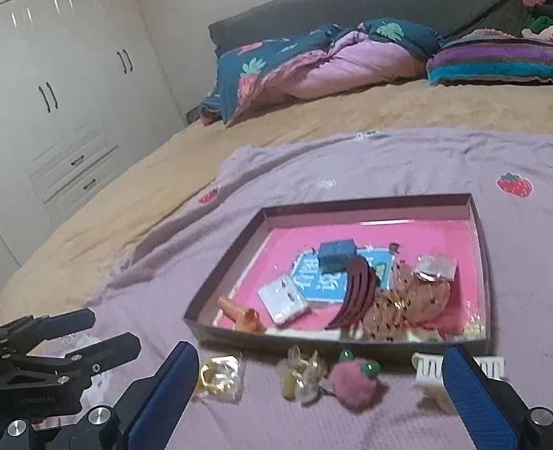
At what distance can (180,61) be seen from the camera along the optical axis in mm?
2594

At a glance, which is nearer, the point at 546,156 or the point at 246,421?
the point at 246,421

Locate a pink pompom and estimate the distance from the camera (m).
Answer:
[355, 381], 0.223 m

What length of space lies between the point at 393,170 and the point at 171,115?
2.743 meters

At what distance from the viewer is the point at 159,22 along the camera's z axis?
242.8cm

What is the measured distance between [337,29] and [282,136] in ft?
2.615

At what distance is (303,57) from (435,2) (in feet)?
3.398

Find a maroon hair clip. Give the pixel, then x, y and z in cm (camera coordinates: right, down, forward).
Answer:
(355,297), at (7.6, 7.0, 30.9)

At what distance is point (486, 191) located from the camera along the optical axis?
1.334 feet

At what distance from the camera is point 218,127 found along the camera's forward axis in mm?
1520

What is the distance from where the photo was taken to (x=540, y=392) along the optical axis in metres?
0.167

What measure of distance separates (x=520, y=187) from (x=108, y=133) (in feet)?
8.615

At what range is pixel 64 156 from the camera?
1.971 meters

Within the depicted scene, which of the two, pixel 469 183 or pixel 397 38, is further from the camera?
pixel 397 38

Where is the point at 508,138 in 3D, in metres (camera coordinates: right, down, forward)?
(0.450, -0.187, 0.524)

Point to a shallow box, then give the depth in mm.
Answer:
(237, 332), 303 mm

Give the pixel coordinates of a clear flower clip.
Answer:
(303,373)

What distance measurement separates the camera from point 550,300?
0.746 ft

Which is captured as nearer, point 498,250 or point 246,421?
point 246,421

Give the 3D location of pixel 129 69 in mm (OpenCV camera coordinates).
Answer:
(-1284, -1340, 2407)

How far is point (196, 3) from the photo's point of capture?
2220 mm
